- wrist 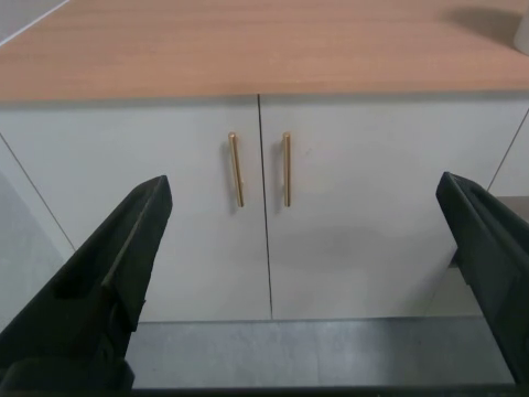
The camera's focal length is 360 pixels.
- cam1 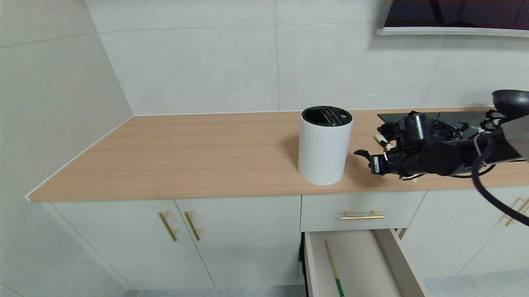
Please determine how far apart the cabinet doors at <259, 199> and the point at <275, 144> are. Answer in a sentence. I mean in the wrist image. The point at <275, 144> lies at a distance from the cabinet doors at <259, 199> of about 127 millimeters.
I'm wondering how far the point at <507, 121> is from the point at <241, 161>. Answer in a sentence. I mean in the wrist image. The point at <241, 161> and the point at <507, 121> are 424 millimeters apart.
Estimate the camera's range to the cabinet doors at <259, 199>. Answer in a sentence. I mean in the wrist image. The cabinet doors at <259, 199> have a depth from the camera of 657 millimeters.
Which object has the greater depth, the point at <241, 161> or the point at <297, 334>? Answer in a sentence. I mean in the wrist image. Measured from the camera, the farther of the point at <241, 161> and the point at <297, 334> is the point at <297, 334>.
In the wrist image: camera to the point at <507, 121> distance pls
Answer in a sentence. From the lens, the point at <507, 121> is about 532 millimeters away.
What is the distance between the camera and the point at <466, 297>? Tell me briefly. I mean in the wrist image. The camera depth at the point at <466, 297> is 904 millimeters.
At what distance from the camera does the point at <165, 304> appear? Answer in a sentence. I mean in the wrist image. The camera sees the point at <165, 304> at a depth of 937 millimeters.
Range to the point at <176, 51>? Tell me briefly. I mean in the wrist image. The point at <176, 51> sits 589 millimeters from the camera.
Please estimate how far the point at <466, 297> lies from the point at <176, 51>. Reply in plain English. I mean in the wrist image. Straight-line distance, the point at <466, 297> to the point at <176, 51>: 901 millimeters.
